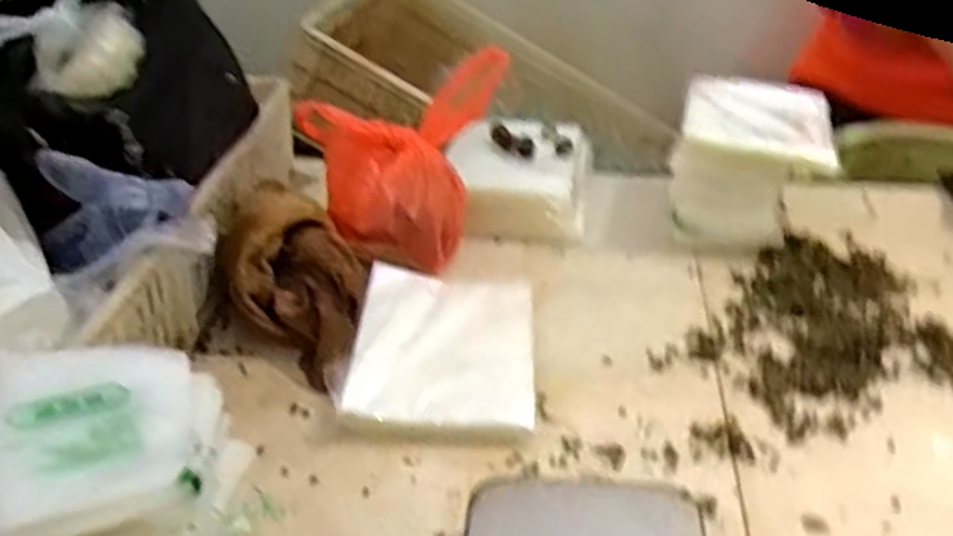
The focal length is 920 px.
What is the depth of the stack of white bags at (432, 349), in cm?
78.0
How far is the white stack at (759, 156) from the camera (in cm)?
98.6
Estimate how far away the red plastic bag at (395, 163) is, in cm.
93.4
